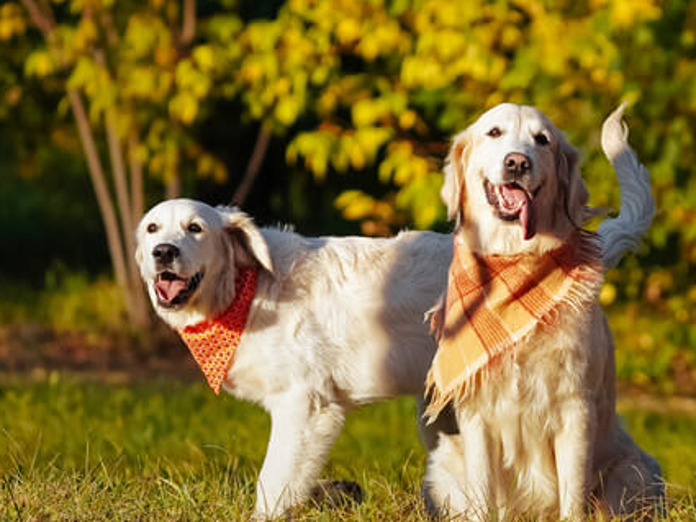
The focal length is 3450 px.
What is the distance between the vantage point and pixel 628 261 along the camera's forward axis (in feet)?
67.1

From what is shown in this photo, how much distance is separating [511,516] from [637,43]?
9.86m

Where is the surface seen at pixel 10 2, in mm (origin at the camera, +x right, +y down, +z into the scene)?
(-2363, -1812, 24137)

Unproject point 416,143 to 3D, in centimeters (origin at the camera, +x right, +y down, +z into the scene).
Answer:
(41, -70, 2040)

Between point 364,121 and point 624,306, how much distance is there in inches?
130

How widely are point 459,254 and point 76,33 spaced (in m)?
11.4

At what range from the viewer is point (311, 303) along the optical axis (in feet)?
34.8

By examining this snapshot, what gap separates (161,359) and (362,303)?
11.2m

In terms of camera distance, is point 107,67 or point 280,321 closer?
point 280,321

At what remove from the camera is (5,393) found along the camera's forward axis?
1682cm

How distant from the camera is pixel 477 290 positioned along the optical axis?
30.3 feet

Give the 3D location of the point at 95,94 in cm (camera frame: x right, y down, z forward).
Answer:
(-151, -100, 2063)

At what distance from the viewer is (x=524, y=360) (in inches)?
357

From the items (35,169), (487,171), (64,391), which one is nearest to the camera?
(487,171)

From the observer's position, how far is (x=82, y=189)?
40.1 meters

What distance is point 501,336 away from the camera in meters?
9.05

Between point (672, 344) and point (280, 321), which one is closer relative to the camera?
point (280, 321)

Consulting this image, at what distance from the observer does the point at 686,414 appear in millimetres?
18265

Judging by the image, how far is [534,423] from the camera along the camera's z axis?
915 cm

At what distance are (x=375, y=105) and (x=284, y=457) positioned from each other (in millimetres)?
9368

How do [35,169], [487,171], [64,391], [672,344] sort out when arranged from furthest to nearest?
[35,169] > [672,344] > [64,391] > [487,171]

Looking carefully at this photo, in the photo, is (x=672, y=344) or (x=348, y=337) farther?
(x=672, y=344)

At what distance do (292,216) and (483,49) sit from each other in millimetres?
15120
